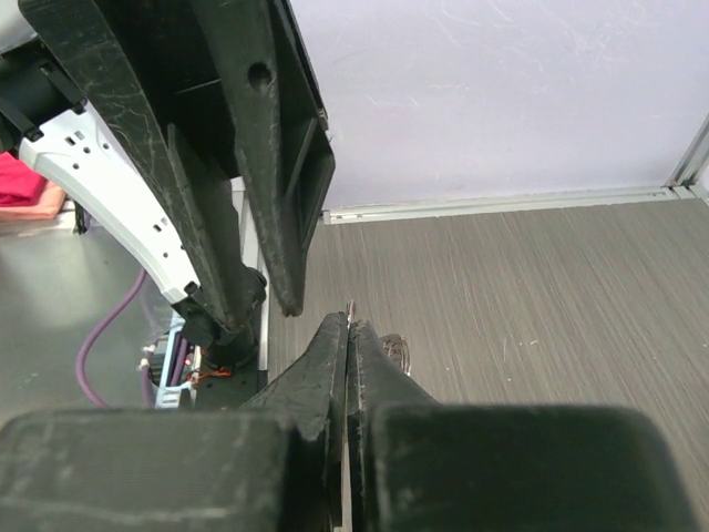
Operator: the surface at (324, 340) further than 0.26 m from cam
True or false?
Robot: False
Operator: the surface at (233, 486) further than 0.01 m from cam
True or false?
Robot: True
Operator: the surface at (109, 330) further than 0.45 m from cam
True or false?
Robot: True
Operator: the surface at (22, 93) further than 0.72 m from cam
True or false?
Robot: False
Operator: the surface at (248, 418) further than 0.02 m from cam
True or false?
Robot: True
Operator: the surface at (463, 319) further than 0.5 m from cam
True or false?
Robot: True
